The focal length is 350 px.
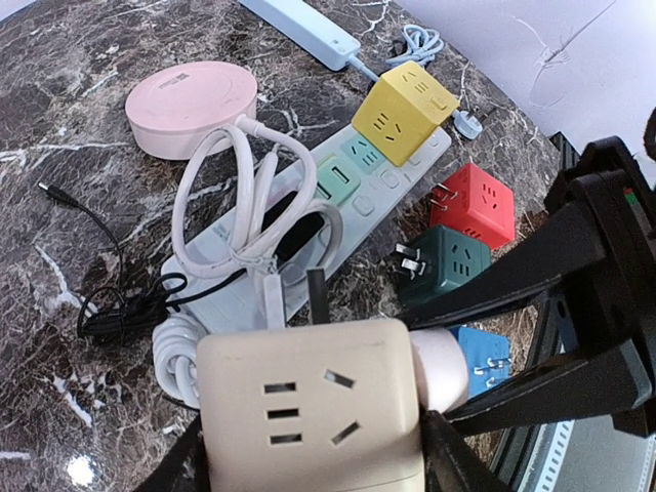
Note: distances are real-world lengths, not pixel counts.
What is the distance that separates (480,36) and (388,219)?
1.596 ft

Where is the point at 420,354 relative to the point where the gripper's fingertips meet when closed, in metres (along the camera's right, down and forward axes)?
(0.027, -0.023, 0.005)

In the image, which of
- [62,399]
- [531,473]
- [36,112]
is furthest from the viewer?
[531,473]

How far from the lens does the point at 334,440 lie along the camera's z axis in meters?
0.074

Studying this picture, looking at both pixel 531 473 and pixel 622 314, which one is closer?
pixel 622 314

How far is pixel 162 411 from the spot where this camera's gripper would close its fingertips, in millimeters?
151

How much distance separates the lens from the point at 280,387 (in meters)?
0.078

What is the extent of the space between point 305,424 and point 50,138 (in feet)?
0.950

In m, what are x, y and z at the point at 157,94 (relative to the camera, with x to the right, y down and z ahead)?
(-0.119, -0.112, 0.224)

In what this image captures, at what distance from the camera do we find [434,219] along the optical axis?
0.321 m

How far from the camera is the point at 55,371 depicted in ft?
0.566

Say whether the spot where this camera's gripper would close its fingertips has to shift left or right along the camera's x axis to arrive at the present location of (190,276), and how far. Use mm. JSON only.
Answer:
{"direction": "left", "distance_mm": 84}

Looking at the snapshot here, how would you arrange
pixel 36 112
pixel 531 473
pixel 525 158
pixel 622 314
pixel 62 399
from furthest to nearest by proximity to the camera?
pixel 525 158 → pixel 531 473 → pixel 36 112 → pixel 62 399 → pixel 622 314

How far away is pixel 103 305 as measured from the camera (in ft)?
0.655

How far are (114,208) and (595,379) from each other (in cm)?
27.9

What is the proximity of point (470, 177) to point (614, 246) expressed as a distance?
0.729 feet

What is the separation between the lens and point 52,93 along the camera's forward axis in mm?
230

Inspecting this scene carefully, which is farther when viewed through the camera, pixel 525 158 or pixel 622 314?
pixel 525 158

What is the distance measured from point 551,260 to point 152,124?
0.766 ft

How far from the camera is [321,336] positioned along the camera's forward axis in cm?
8.2

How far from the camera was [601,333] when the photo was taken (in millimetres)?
91

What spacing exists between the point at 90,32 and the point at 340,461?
41.5cm

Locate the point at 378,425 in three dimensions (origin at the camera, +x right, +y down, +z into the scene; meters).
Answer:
(0.014, 0.043, 0.076)

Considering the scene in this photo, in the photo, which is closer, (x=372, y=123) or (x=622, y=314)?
(x=622, y=314)

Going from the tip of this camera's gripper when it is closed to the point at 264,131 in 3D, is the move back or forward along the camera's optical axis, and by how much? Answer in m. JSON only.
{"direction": "forward", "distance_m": 0.108}

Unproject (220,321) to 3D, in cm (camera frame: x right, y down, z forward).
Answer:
(-5.8, 4.4, 20.1)

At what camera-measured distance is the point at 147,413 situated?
18.7cm
